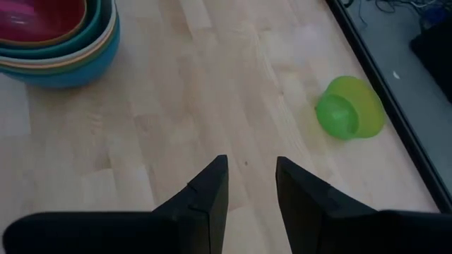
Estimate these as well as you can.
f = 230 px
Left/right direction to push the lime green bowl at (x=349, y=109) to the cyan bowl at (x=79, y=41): left.
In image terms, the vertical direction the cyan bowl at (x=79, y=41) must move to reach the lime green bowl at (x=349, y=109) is down.
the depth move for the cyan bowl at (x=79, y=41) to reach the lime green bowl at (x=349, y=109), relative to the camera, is farther
